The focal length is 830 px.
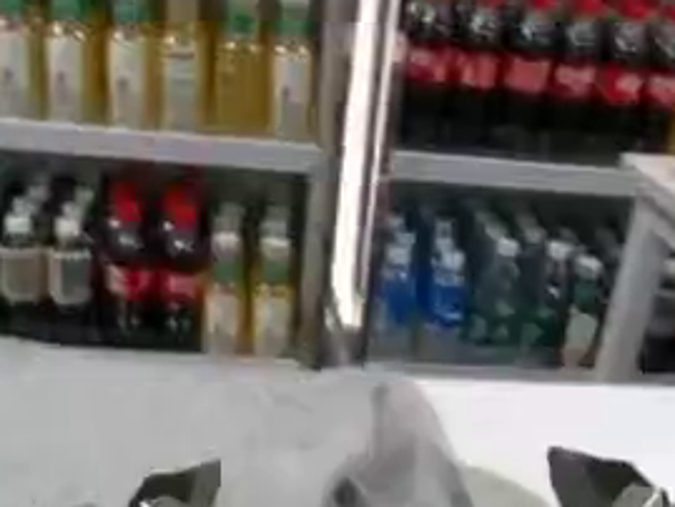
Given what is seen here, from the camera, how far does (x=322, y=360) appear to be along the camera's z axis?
3.948 feet

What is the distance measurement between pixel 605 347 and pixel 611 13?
0.473 m

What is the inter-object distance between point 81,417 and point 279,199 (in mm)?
995

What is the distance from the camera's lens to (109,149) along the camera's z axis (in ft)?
3.653

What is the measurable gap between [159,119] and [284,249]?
9.88 inches

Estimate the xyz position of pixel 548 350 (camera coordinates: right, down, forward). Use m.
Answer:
(0.335, 0.154, 1.299)

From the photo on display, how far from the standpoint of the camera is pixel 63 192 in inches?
51.41

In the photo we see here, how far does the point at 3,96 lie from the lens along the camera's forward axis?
111.0cm

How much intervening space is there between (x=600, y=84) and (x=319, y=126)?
15.99 inches

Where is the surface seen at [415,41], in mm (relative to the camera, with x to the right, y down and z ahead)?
(107, -285, 1137)

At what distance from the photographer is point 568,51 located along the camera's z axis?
3.816ft

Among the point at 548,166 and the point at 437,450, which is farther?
the point at 548,166

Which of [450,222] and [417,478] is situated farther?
[450,222]

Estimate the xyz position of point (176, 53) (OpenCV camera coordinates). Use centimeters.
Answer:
(-20.7, -25.8, 110.5)

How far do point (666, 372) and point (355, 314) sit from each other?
0.541 metres

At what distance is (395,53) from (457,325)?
43.8cm

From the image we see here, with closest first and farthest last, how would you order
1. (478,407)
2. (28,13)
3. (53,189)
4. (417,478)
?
(417,478) < (478,407) < (28,13) < (53,189)

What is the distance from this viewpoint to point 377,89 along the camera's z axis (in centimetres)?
102.7

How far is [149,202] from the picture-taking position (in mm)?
1249

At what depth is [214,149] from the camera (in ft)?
3.696

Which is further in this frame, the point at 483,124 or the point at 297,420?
the point at 483,124

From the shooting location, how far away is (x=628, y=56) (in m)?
1.170

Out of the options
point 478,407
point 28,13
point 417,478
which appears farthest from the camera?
point 28,13
